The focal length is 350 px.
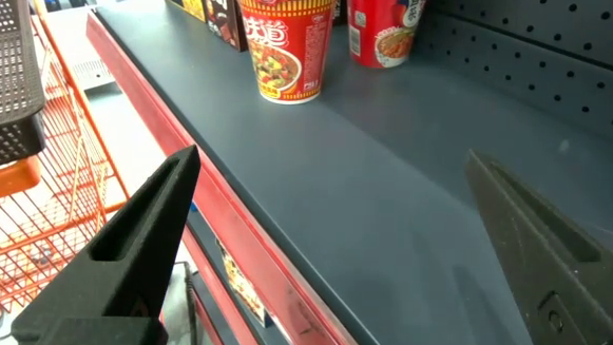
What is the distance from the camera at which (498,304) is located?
22.0 centimetres

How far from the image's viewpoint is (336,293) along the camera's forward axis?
22.3 centimetres

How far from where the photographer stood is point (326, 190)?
0.931 ft

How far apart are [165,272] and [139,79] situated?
364mm

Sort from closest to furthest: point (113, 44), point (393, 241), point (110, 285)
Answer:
point (110, 285), point (393, 241), point (113, 44)

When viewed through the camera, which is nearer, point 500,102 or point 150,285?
point 150,285

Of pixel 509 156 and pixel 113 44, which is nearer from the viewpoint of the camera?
pixel 509 156

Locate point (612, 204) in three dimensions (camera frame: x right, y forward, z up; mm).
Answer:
(244, 269, -25)

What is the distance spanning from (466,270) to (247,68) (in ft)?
1.062

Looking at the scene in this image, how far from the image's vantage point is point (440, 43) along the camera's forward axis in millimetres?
410

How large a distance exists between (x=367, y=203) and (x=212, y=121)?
0.585ft

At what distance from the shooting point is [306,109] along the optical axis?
1.177 ft

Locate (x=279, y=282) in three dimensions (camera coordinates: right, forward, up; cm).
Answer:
(-1.9, 23.7, -7.5)

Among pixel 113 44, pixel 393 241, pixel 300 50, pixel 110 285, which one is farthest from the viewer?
pixel 113 44

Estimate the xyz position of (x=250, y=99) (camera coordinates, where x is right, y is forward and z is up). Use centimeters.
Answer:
(-6.0, 37.3, 7.9)

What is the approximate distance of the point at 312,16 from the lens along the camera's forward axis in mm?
299

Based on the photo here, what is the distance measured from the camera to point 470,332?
0.209m

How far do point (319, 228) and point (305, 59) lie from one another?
6.56 inches

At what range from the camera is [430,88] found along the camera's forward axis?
0.381 metres

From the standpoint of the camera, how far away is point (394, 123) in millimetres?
339

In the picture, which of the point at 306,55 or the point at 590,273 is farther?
the point at 306,55

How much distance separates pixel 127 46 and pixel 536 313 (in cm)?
53.2

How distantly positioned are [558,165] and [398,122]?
14.4 centimetres
